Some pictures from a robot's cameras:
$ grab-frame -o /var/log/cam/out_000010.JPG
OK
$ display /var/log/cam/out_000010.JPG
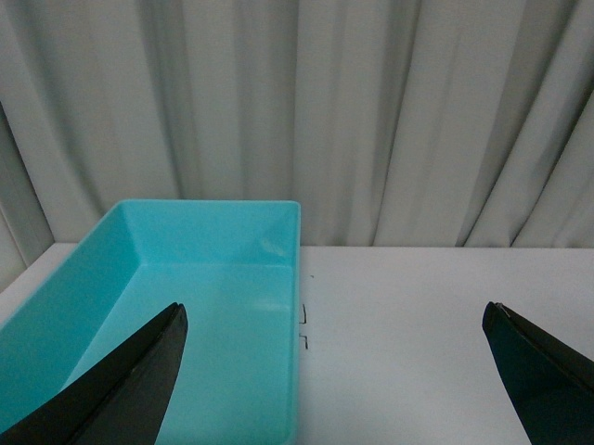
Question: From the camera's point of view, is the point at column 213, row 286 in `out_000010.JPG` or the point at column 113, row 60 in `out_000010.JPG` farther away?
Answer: The point at column 213, row 286 in `out_000010.JPG`.

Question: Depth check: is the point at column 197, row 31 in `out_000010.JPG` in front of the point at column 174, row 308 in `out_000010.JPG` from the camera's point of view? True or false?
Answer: False.

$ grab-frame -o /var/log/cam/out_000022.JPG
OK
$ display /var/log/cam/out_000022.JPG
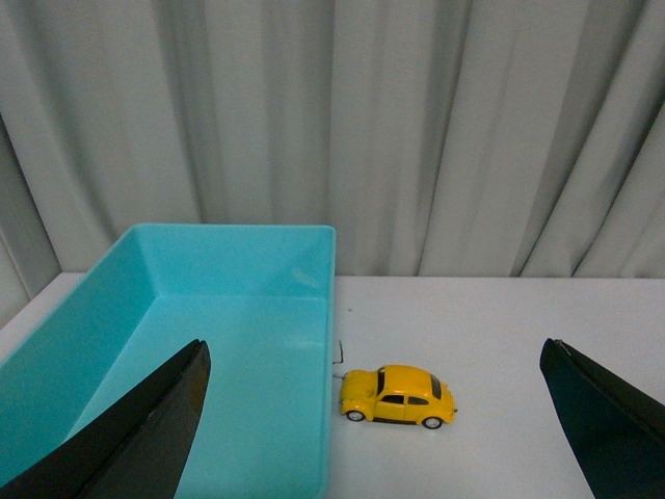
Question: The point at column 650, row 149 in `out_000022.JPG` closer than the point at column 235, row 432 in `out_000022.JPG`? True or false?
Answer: False.

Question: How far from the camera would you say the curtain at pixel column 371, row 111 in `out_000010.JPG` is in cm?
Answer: 45.5 cm.

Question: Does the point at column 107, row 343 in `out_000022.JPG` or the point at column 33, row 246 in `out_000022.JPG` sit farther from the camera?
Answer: The point at column 33, row 246 in `out_000022.JPG`.

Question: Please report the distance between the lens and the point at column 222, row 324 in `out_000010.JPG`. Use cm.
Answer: 43.5 cm.

